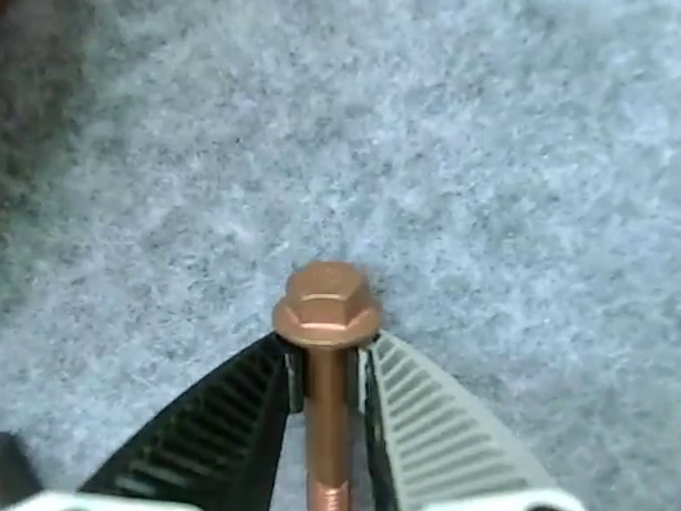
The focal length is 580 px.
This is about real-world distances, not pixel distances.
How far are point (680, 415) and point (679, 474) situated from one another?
16mm

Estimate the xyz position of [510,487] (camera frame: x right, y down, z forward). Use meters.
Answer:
(0.023, 0.031, 0.080)

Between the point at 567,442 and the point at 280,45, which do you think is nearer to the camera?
the point at 280,45

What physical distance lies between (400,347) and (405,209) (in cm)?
2.6

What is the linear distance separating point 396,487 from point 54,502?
4.4 cm

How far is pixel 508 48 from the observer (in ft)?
0.324

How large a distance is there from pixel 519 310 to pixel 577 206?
23mm

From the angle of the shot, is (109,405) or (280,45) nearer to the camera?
(280,45)

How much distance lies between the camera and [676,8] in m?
0.096

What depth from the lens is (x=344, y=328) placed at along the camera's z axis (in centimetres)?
10.6

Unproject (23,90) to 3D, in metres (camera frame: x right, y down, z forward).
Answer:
(-0.055, -0.029, 0.101)

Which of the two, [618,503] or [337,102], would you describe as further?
[618,503]

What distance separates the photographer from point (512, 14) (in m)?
0.097

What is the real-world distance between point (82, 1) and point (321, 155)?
47mm

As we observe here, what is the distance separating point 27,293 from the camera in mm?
116

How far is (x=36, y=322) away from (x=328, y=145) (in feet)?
0.229

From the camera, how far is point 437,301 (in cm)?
11.6

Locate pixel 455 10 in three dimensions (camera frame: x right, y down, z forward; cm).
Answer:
(1.9, -4.1, 9.7)

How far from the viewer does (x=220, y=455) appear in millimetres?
89

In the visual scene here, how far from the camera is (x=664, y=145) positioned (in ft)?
0.342

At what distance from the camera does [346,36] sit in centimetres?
9.8
